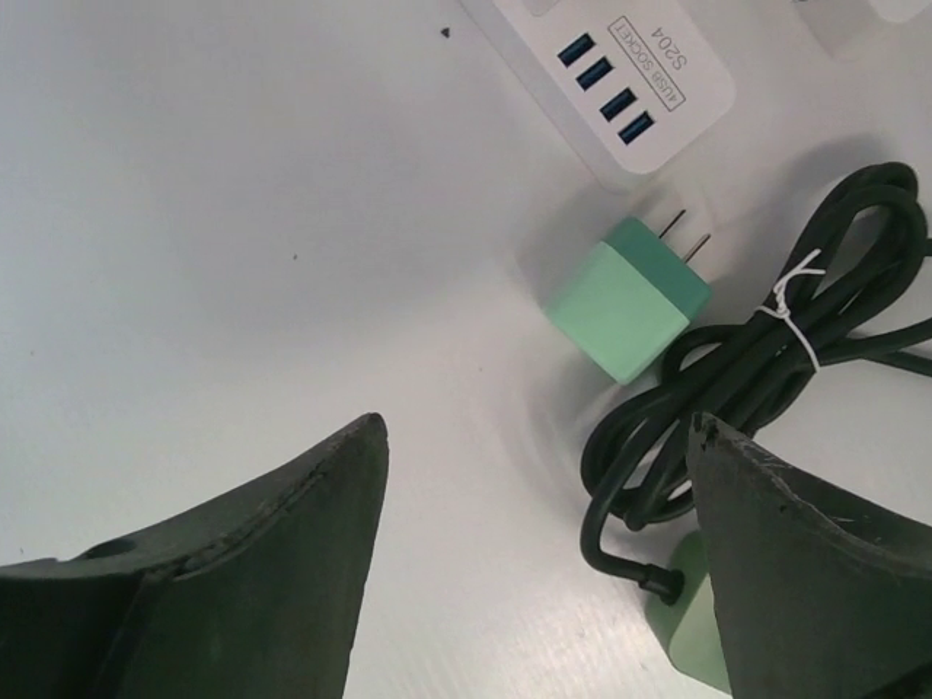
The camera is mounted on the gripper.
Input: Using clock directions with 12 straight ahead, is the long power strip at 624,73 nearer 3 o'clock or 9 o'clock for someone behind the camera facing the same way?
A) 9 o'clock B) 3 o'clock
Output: B)
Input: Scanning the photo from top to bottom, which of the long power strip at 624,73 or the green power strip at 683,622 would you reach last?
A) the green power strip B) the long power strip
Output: A)
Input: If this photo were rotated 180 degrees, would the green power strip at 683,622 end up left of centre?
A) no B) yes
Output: B)
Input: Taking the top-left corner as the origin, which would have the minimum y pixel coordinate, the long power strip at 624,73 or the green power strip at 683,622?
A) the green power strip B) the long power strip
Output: B)
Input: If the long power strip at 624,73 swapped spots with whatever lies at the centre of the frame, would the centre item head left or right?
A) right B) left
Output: A)
